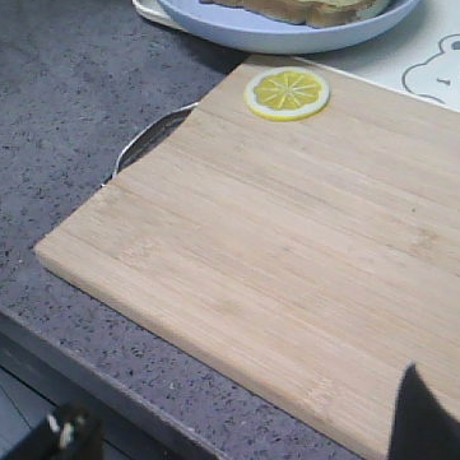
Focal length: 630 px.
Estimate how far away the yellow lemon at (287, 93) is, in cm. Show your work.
Physical span ≈ 5.8 cm
Edges: (245, 93), (329, 93)
Span in pixels = 329 - 245 = 84 px
Distance = focal length · physical span / span in pixels = 630 · 5.8 / 84 = 43.5 cm
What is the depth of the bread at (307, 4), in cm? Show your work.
Physical span ≈ 13.5 cm
Edges: (218, 4), (388, 4)
Span in pixels = 388 - 218 = 170 px
Distance = focal length · physical span / span in pixels = 630 · 13.5 / 170 = 50.0 cm
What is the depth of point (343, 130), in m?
0.411
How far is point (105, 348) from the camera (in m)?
0.335
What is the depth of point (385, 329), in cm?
31.4
